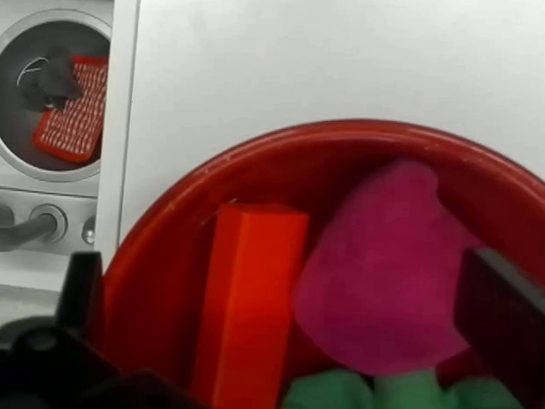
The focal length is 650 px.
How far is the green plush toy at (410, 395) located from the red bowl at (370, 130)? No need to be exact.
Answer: 93 mm
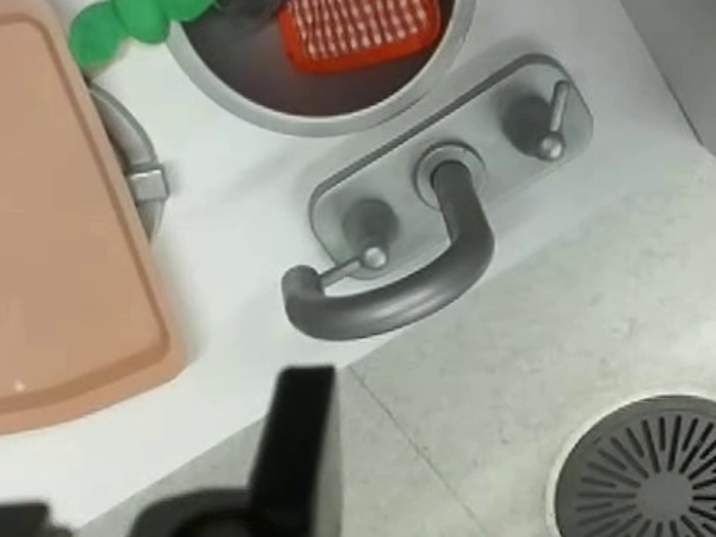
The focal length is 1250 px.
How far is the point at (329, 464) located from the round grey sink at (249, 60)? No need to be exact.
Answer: 545 mm
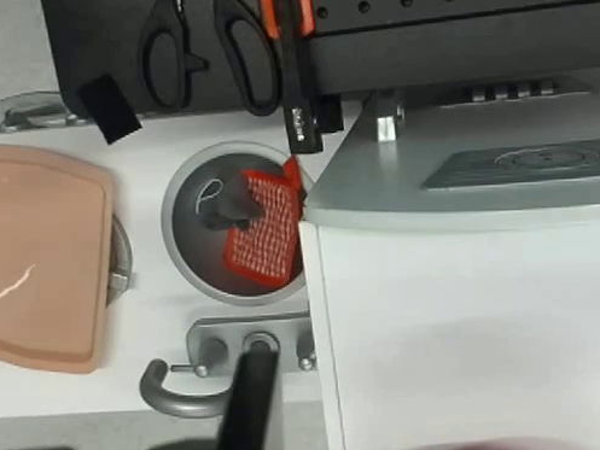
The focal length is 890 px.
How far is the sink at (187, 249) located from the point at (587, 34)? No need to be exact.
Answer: 482 mm
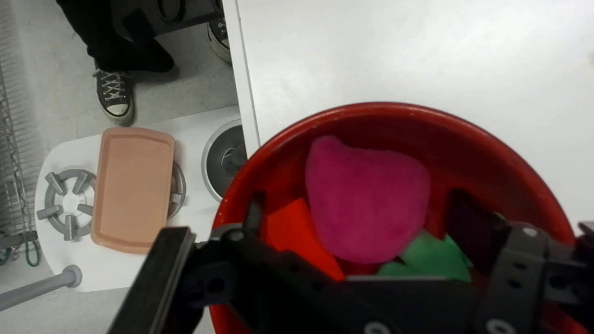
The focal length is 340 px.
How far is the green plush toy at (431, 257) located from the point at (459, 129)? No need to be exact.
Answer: 66 mm
